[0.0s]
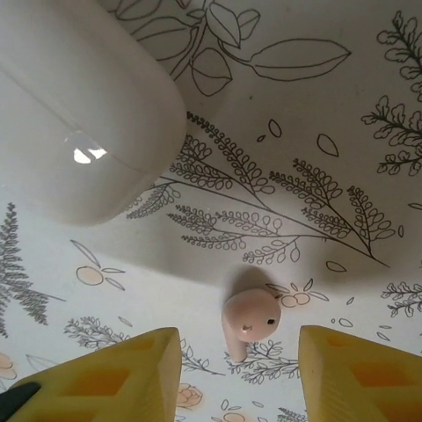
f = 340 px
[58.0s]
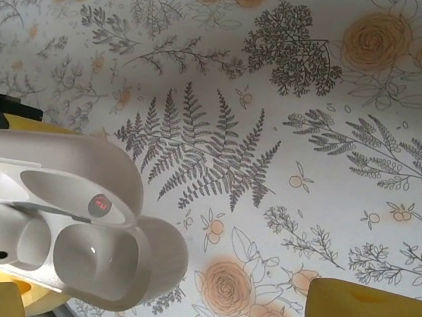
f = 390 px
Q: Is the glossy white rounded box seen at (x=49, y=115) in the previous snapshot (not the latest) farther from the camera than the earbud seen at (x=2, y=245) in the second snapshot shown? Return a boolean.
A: false
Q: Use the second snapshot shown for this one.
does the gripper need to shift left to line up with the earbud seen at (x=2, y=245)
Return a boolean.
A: true
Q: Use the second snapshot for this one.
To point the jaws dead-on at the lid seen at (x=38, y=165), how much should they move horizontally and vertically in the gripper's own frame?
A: left 2.6 cm, then up 3.5 cm
